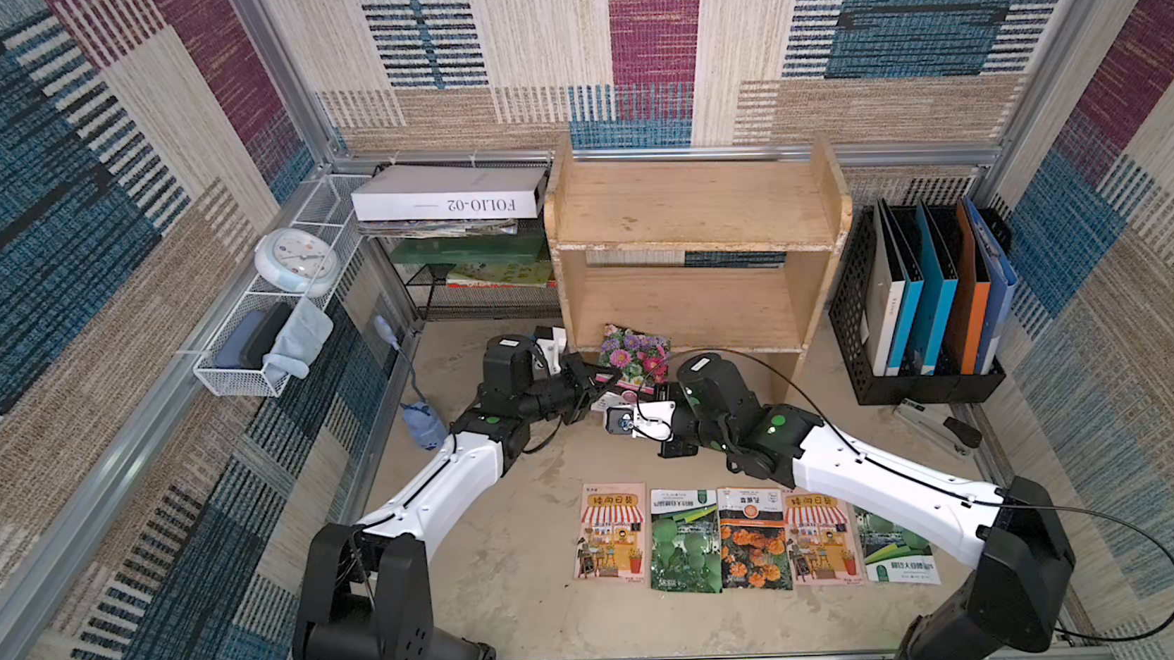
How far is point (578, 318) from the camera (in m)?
0.932
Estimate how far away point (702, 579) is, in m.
0.853
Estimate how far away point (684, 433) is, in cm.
67.7
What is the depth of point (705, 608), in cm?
83.3
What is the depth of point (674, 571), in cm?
85.9
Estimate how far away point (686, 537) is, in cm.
89.1
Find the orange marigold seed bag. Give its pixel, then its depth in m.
(754, 553), 0.877 m
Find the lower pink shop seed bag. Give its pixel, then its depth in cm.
(611, 542), 89.3 cm
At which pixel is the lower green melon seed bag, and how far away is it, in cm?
(686, 557), 87.4 cm
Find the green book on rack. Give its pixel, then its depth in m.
(474, 257), 0.953 m
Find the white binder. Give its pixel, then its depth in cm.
(886, 299), 86.6 cm
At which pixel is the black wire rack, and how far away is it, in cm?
(500, 267), 103.9 cm
